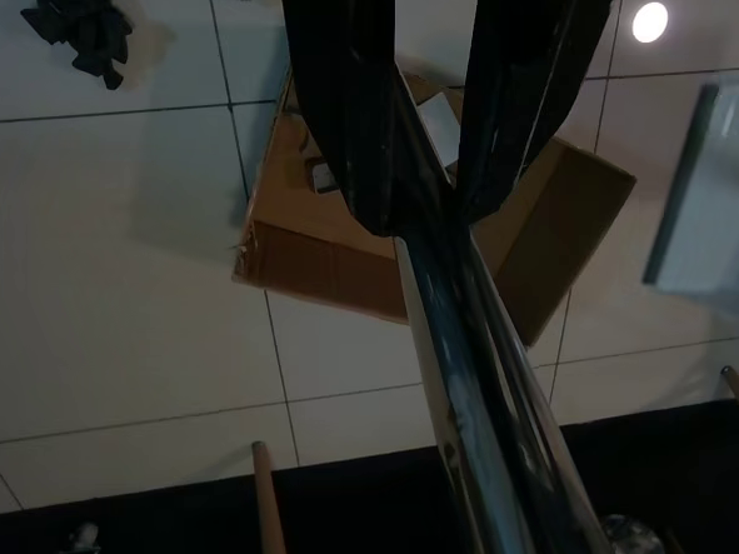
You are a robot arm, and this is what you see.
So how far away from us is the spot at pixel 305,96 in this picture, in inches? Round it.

3

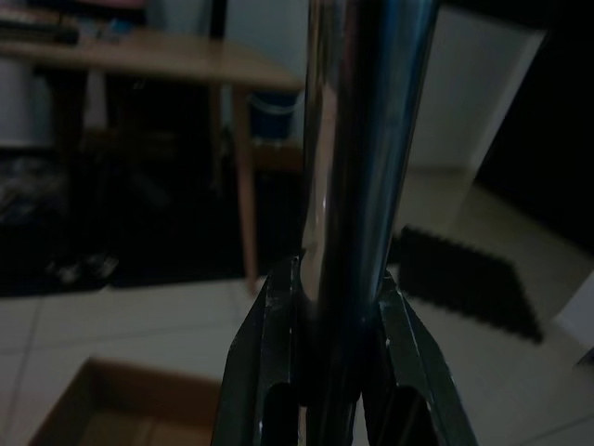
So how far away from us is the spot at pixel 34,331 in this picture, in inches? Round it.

36

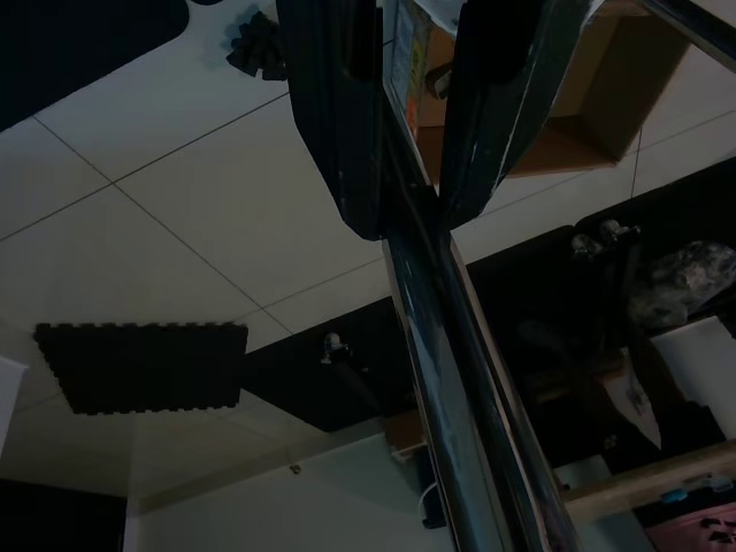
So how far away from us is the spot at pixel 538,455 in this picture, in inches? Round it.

3

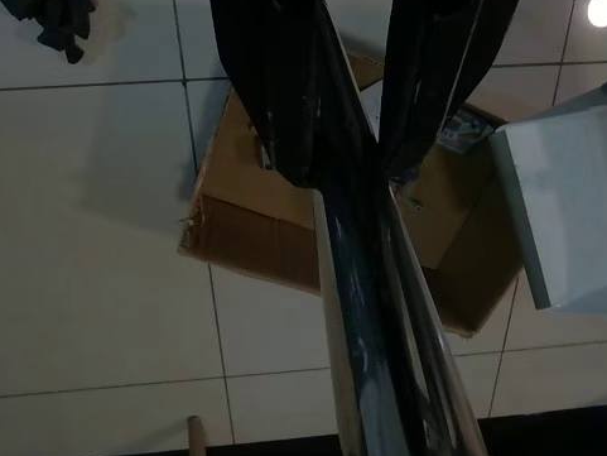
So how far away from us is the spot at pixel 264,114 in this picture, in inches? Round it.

3

